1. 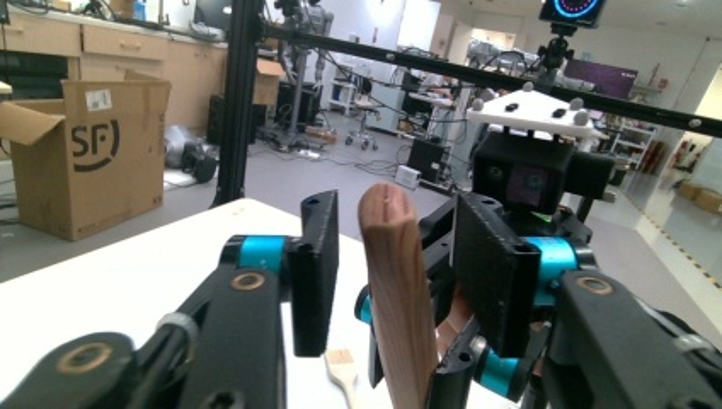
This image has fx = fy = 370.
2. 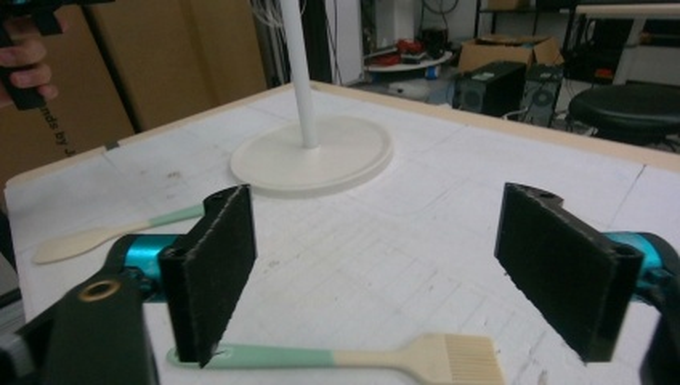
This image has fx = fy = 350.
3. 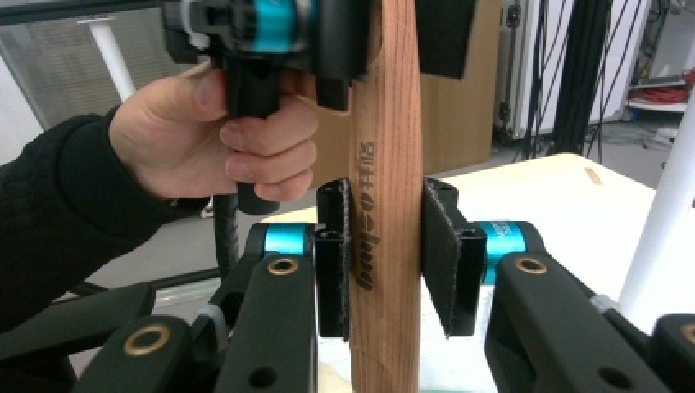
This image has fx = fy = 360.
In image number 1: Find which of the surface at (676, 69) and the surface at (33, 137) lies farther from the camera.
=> the surface at (676, 69)
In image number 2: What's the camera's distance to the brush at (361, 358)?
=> I'd estimate 21 cm.
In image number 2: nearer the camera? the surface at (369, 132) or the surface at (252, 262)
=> The surface at (252, 262) is the nearer one.
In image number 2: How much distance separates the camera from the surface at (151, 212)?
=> Estimated at 38 cm.
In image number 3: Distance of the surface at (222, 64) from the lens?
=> Roughly 15 cm.
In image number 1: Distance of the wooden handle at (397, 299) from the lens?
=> About 9 cm.
